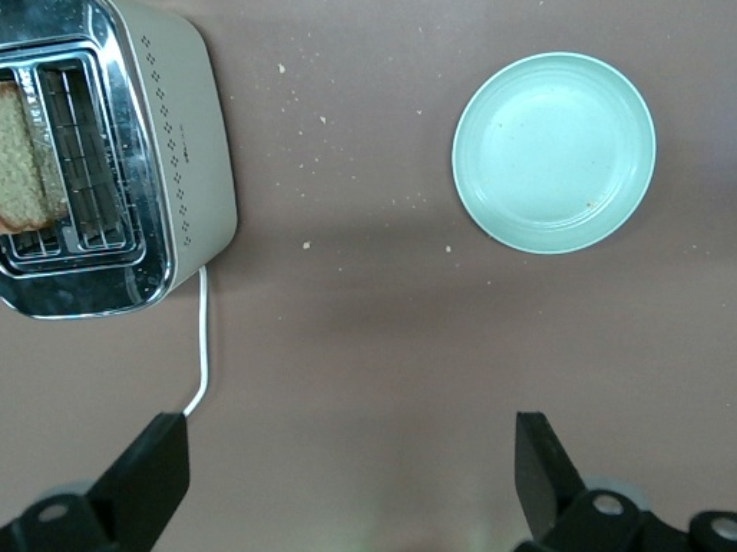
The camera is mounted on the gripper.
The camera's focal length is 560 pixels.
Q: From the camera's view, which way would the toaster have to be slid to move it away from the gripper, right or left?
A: Left
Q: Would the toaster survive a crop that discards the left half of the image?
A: No
